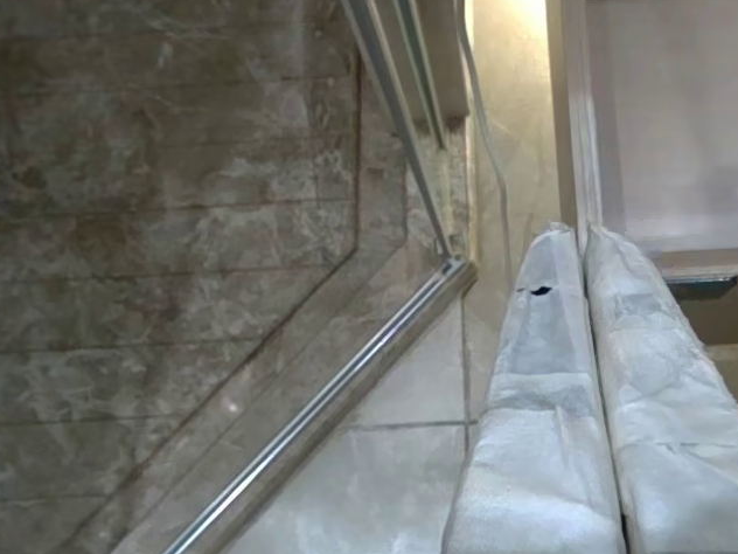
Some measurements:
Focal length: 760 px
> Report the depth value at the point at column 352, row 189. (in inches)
about 34.8 in
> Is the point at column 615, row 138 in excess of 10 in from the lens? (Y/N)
Y
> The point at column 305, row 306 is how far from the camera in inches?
about 33.4 in
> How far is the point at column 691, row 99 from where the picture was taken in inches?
about 22.9 in
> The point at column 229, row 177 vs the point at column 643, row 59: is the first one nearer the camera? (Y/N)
N
